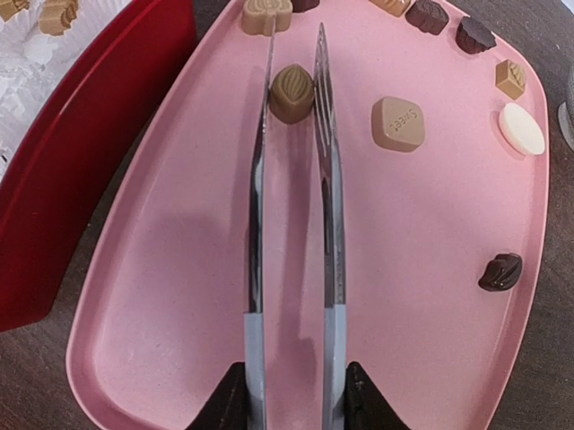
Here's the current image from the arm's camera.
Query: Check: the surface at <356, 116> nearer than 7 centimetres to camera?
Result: No
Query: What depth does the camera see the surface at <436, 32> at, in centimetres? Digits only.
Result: 16.2
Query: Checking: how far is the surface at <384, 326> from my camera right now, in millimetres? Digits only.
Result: 132
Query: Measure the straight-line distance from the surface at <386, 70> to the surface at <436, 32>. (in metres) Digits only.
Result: 0.059
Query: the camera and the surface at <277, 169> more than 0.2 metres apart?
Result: No
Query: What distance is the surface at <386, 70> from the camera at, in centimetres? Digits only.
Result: 15.3
